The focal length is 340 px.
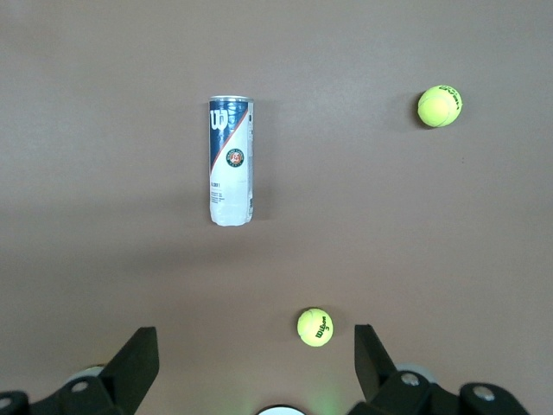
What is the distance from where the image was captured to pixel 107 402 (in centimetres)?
9.6

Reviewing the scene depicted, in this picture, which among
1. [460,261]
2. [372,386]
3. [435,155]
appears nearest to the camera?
[372,386]

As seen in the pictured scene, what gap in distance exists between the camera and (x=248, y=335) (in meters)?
0.681

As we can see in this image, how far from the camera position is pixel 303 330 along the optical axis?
624mm

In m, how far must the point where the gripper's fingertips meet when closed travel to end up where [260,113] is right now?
0.487

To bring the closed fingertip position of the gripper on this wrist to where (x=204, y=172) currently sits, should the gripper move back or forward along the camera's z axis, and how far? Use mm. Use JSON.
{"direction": "forward", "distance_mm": 451}

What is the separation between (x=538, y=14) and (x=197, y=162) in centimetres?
63.2

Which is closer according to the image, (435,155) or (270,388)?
(435,155)

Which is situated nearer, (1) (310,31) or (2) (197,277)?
(1) (310,31)

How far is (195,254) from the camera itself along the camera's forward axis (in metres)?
0.647

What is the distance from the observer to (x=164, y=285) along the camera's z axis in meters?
0.659

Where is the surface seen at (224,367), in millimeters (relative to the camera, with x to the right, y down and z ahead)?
(-114, 333, 697)

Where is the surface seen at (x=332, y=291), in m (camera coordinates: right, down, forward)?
(0.106, 0.164, 0.661)

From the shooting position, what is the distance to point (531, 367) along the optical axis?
695mm

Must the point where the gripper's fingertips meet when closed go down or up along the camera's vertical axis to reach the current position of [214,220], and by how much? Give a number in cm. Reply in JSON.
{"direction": "up", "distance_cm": 4.1}

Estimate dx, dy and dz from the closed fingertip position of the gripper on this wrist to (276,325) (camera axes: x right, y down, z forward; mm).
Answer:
(6, 176, 513)

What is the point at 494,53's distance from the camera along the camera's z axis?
56.8 cm

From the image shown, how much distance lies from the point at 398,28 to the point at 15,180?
73.8 cm

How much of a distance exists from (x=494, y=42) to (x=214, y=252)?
2.033 feet

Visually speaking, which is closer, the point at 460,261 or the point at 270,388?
the point at 460,261

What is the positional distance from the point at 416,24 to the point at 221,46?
1.087 ft

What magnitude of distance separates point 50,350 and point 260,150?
602mm

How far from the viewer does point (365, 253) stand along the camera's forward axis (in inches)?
25.36

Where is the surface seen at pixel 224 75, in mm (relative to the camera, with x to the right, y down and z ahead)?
(-94, -231, 579)

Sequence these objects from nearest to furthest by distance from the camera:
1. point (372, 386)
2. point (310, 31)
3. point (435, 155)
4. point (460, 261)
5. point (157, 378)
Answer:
point (372, 386) < point (310, 31) < point (435, 155) < point (460, 261) < point (157, 378)

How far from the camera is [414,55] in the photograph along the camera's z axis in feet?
1.870

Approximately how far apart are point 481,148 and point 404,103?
0.166 meters
